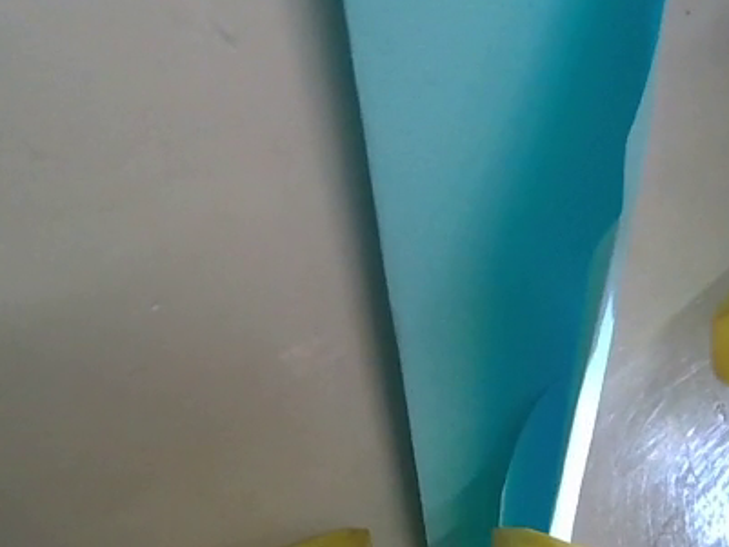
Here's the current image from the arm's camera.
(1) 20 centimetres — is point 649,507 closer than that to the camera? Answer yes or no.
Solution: Yes.
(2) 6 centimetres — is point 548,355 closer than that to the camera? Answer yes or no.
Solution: No.
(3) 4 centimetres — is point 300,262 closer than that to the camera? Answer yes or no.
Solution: No.
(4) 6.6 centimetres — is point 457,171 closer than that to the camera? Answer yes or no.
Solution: No.
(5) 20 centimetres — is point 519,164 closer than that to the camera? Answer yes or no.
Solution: Yes.
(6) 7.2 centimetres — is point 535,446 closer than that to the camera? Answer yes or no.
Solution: No.
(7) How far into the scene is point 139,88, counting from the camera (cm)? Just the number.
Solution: 7.2
